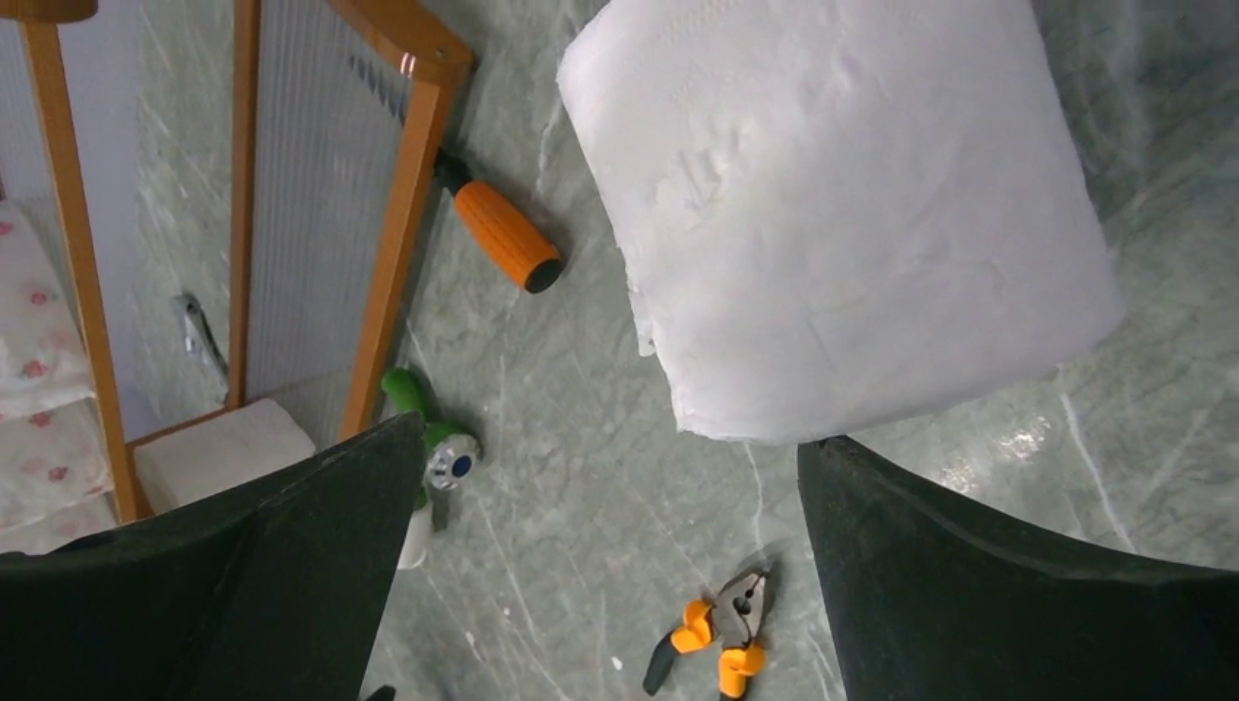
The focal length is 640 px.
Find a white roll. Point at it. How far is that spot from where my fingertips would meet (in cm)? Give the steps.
Where the fingertips would meet: pixel (606, 427), depth ≈ 14.9 cm
White roll: pixel (827, 146), depth ≈ 11.0 cm
Ahead = object depth − fingertip depth = 11.0 − 14.9 = -3.9 cm
Right of the fingertips ≈ 4.0 cm
Down from the fingertips ≈ -5.4 cm
Distance = √(ahead² + right² + down²) = √((-3.9)² + 4.0² + (-5.4)²) = 7.8 cm
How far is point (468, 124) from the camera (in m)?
0.324
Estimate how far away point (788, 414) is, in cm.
13.0
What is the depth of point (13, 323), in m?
0.294
